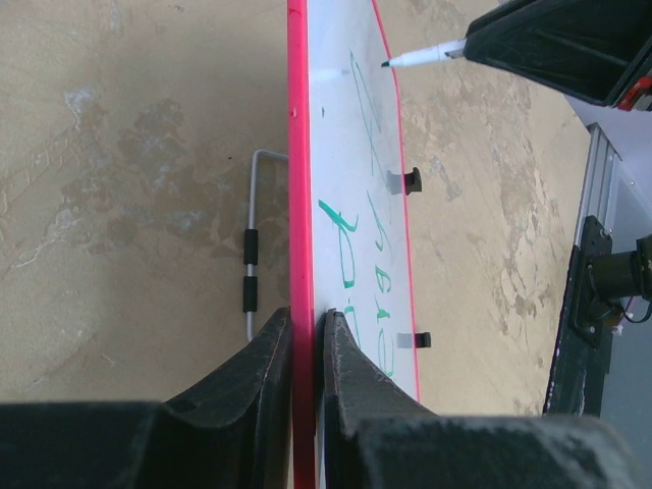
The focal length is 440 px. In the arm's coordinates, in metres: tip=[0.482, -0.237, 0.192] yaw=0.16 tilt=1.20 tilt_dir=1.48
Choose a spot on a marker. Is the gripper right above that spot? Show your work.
Marker: pixel (425, 54)
Where the gripper would land: (178, 346)
Error right in the image ≈ 0.084 m
Error up in the image ≈ 0.160 m
Image right, in the arm's axes = (cos(yaw), sin(yaw)) = (cos(0.16), sin(0.16)) = (0.987, 0.159)
Image up, in the arm's axes = (-sin(yaw), cos(yaw)) = (-0.159, 0.987)
Move = error right × image right + error up × image up = 0.084 × (0.987, 0.159) + 0.160 × (-0.159, 0.987) = (0.057, 0.171) m
New position = tip + move = (0.482, -0.237) + (0.057, 0.171) = (0.539, -0.066) m
Length of the move = √(0.057² + 0.171²) = 0.180 m
Lined up (within 0.02 m)? 0.180 ≥ 0.02, so no
